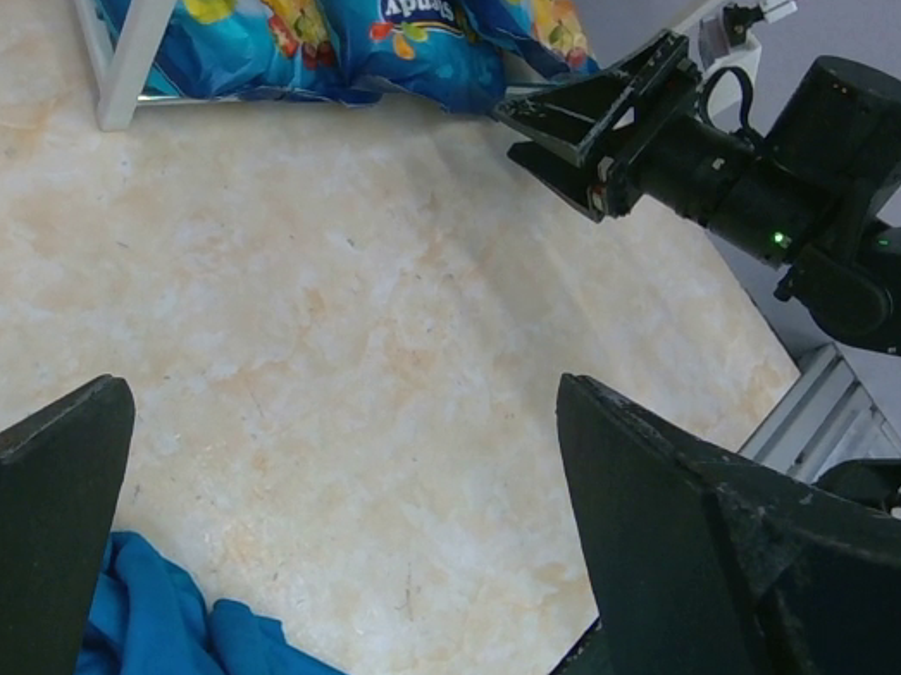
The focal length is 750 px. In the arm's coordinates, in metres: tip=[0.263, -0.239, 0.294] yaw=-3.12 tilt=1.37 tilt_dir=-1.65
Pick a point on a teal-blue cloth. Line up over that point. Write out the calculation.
Teal-blue cloth: at (171, 655)
Where the gripper would land: (103, 564)
Gap right in the picture ≈ 0.025 m
Gap up in the picture ≈ -0.043 m
Picture right, in the arm's axes = (cos(yaw), sin(yaw)) = (cos(-3.12), sin(-3.12)) = (-1.000, -0.022)
Picture up, in the arm's axes = (-sin(yaw), cos(yaw)) = (0.022, -1.000)
Move = gap right × picture right + gap up × picture up = 0.025 × (-1.000, -0.022) + (-0.043) × (0.022, -1.000) = (-0.026, 0.042) m
Target = tip + move = (0.263, -0.239) + (-0.026, 0.042) = (0.237, -0.197) m
Distance to move = √((-0.026)² + 0.042²) = 0.049 m
Lined up already (within 0.02 m)? 0.049 ≥ 0.02, so no
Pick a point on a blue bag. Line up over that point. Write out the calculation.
Blue bag: at (409, 49)
Where the gripper would land: (103, 564)
Gap right in the picture ≈ 0.138 m
Gap up in the picture ≈ 0.326 m
Picture right, in the arm's axes = (cos(yaw), sin(yaw)) = (cos(-3.12), sin(-3.12)) = (-1.000, -0.022)
Picture up, in the arm's axes = (-sin(yaw), cos(yaw)) = (0.022, -1.000)
Move = gap right × picture right + gap up × picture up = 0.138 × (-1.000, -0.022) + 0.326 × (0.022, -1.000) = (-0.131, -0.329) m
Target = tip + move = (0.263, -0.239) + (-0.131, -0.329) = (0.132, -0.568) m
Distance to move = √((-0.131)² + (-0.329)²) = 0.354 m
Lined up already (within 0.02 m)? 0.354 ≥ 0.02, so no
